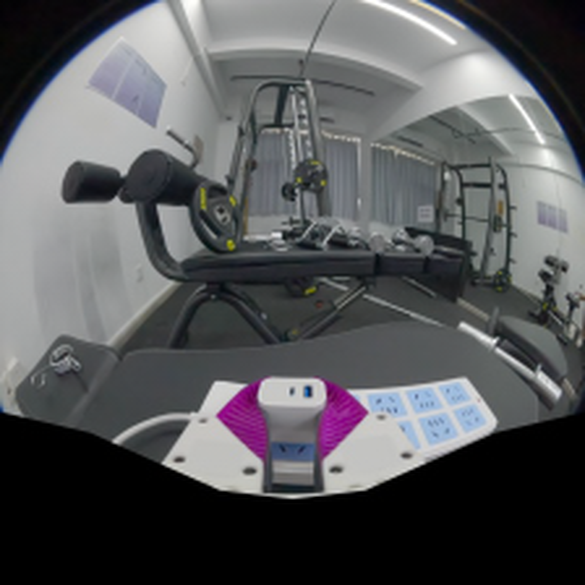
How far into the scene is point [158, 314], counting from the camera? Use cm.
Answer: 146.5 cm
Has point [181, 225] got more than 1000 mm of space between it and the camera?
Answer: yes
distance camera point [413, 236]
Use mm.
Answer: 2683 mm
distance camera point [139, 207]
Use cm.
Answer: 65.2 cm
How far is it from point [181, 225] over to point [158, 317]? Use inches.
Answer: 45.1 in
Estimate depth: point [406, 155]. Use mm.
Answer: 3979 mm
